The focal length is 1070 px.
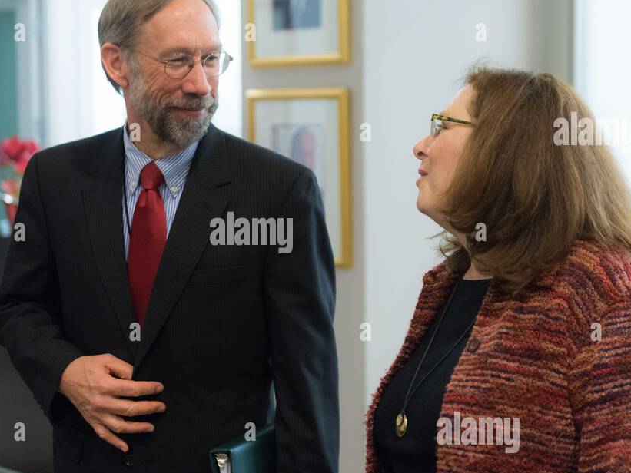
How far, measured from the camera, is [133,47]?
6.04ft

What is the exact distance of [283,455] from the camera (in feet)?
5.81

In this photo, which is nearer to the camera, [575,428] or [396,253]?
[575,428]

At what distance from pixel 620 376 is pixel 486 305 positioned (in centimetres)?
25

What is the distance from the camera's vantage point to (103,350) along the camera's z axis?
178cm

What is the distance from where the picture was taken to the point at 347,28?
373cm

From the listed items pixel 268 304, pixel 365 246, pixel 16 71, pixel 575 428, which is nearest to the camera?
pixel 575 428

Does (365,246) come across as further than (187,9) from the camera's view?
Yes

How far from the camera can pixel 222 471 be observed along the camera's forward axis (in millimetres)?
1635

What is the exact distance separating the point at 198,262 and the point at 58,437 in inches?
16.6

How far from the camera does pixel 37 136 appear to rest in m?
6.89

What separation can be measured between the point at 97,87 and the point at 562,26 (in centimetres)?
397

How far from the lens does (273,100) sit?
3966mm

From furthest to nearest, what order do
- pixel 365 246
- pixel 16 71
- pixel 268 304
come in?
pixel 16 71 → pixel 365 246 → pixel 268 304

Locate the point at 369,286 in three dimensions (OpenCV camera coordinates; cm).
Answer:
(19, 18, 376)

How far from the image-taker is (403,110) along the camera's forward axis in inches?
150

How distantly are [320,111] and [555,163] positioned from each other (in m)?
2.33

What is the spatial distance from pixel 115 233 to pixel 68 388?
10.7 inches

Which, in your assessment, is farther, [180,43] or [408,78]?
[408,78]

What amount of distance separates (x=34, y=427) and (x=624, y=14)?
3.00 metres

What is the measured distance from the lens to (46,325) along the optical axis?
1811mm

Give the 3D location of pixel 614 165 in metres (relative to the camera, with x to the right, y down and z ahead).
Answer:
(0.43, -0.10, 1.57)

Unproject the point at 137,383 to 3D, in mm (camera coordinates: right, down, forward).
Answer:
(-287, 238, 1713)
